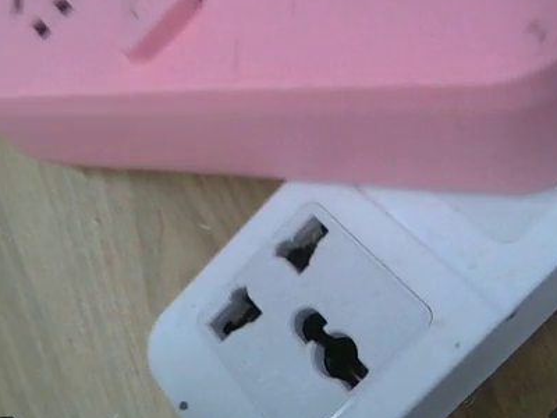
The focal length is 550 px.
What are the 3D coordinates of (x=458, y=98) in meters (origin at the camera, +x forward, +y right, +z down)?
(0.069, 0.023, -0.014)

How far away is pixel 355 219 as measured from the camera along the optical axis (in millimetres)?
98

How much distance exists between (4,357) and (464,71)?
13.9 cm

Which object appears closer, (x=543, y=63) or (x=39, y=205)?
(x=543, y=63)

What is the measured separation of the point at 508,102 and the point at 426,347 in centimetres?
4.0

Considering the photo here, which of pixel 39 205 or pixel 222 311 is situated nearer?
pixel 222 311

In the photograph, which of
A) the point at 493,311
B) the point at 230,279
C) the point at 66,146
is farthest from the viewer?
the point at 66,146

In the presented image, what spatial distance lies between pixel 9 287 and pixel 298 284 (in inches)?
3.71

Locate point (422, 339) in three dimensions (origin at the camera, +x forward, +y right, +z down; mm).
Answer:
(87, 23, 21)

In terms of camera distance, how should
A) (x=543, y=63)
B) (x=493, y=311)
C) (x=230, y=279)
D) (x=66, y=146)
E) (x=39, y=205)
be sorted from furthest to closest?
(x=39, y=205) > (x=66, y=146) > (x=230, y=279) > (x=493, y=311) > (x=543, y=63)

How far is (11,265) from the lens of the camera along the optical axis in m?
0.151

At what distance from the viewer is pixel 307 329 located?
0.098m

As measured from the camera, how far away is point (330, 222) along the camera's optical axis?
9.9 centimetres

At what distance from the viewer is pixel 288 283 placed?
0.325 ft

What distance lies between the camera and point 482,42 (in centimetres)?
6.8

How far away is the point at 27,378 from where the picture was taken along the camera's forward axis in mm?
146

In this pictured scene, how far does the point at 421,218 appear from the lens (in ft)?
0.305

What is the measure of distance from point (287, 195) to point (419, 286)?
0.102 feet

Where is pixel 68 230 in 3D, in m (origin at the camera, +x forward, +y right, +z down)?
(0.149, -0.057, 0.006)

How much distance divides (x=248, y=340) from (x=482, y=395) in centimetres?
6.2

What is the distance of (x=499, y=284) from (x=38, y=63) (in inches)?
3.75

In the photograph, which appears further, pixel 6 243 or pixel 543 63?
pixel 6 243

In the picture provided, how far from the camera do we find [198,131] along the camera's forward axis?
99 mm
